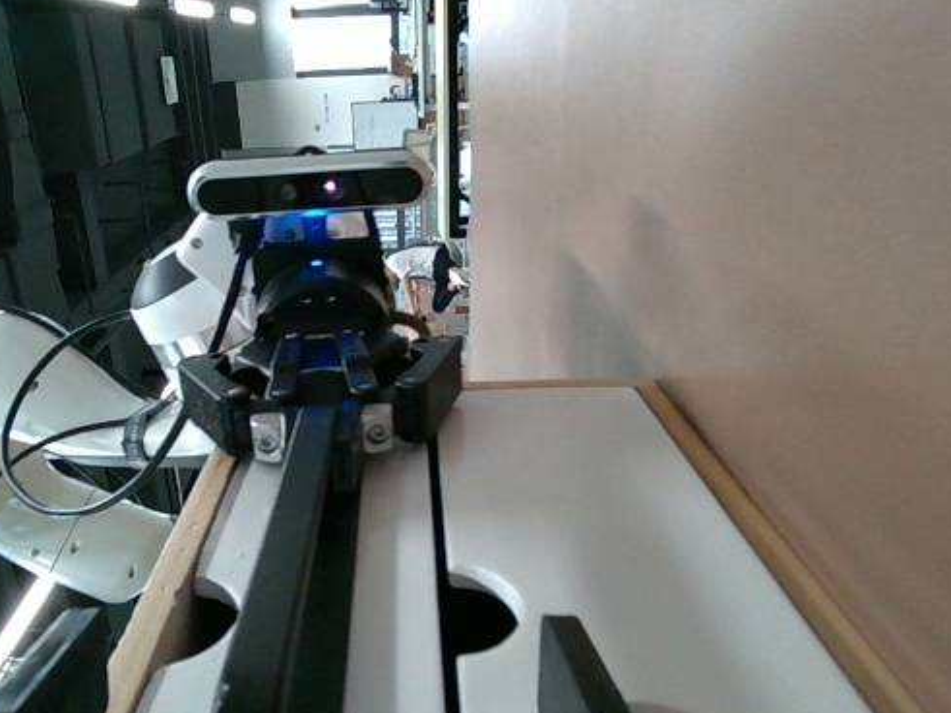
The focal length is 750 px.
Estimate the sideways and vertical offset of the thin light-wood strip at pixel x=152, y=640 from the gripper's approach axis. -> left: 5.2 cm, down: 2.5 cm
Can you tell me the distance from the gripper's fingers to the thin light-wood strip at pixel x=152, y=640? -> roughly 7.2 cm
